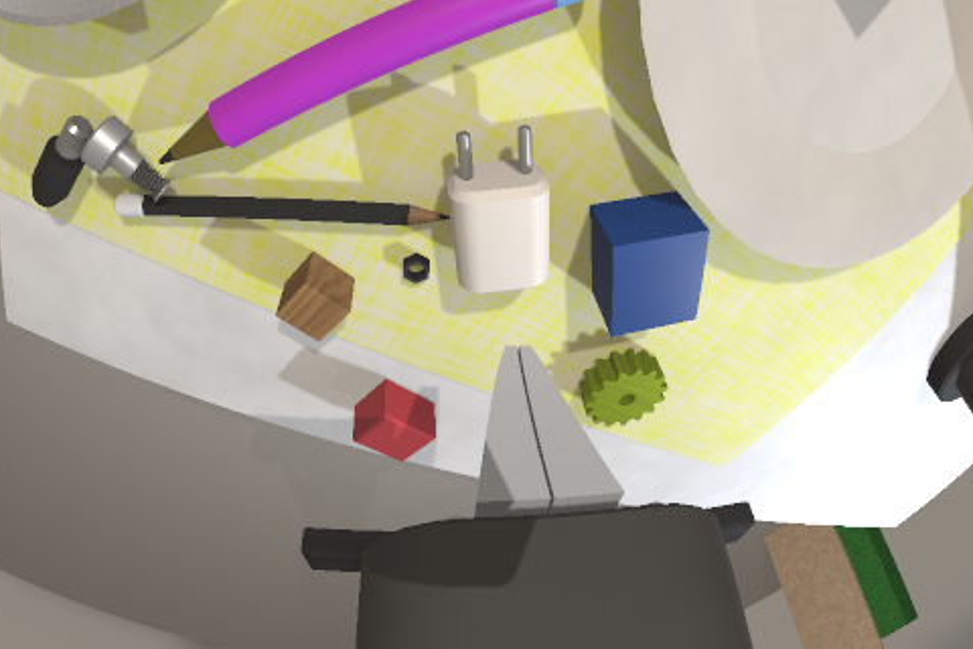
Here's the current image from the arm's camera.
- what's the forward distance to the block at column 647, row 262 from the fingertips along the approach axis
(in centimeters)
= 4.4
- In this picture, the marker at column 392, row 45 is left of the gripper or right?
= left
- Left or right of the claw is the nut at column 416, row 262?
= left
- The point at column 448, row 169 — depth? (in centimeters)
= 17.6
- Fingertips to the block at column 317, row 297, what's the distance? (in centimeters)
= 8.0
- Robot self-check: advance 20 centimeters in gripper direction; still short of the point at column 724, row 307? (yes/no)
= no
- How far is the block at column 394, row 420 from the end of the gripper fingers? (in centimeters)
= 10.6
